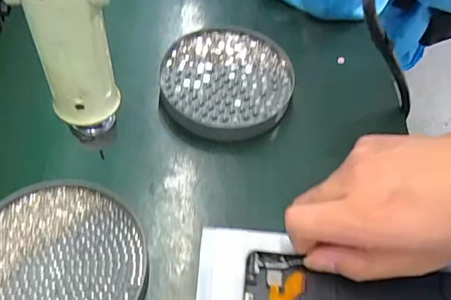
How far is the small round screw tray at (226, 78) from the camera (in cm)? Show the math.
Endpoints: (159, 84), (294, 84)
Actual span: about 11.9 cm
Span in the image = 294 - 159 = 135 px
Focal length: about 440 px
Distance = focal length * actual span / span in the image = 440 * 11.9 / 135 = 38.8 cm
